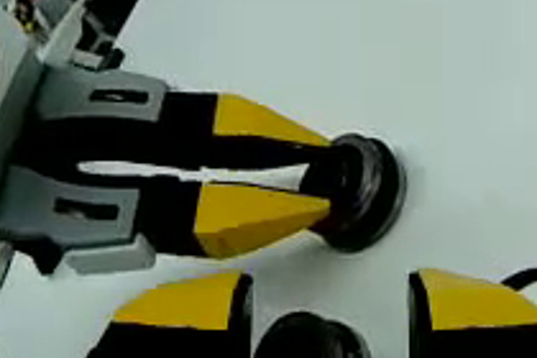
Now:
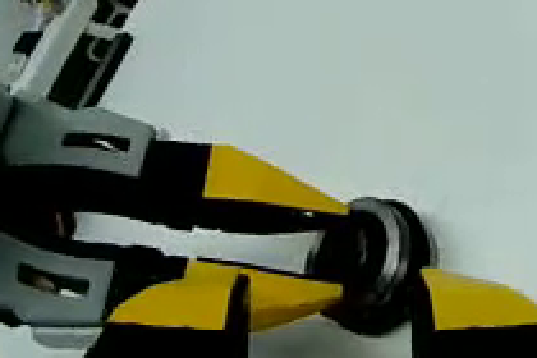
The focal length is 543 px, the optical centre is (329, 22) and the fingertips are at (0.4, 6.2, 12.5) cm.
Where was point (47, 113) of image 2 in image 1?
[74, 76]
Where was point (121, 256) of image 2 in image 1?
[145, 185]
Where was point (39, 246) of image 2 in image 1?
[72, 183]
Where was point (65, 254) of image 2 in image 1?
[96, 187]
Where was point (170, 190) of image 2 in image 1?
[183, 132]
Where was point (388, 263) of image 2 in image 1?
[364, 183]
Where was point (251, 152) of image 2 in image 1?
[252, 99]
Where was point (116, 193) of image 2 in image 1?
[137, 137]
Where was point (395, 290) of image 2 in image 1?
[371, 203]
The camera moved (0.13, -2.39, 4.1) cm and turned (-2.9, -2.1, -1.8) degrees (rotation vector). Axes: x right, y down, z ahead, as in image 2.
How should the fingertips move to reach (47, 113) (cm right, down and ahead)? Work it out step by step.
In image 1: (74, 76)
Lens distortion: too large to triangulate
Estimated depth ≈ 17.8 cm
Right of the camera ≈ -10.4 cm
Down from the camera ≈ 3.4 cm
From the fingertips = (right, down, depth) − fingertips = (-10.4, 3.4, 17.8) − (0.4, 6.2, 12.5) = (-10.8, -2.8, 5.3) cm
If I closed now, would that point be between the fingertips? no
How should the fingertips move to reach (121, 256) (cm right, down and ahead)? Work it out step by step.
In image 1: (145, 185)
Lens distortion: too large to triangulate
Estimated depth ≈ 14.3 cm
Right of the camera ≈ -6.2 cm
Down from the camera ≈ 7.0 cm
From the fingertips = (right, down, depth) − fingertips = (-6.2, 7.0, 14.3) − (0.4, 6.2, 12.5) = (-6.6, 0.8, 1.8) cm
If I closed now, would that point be between the fingertips? no
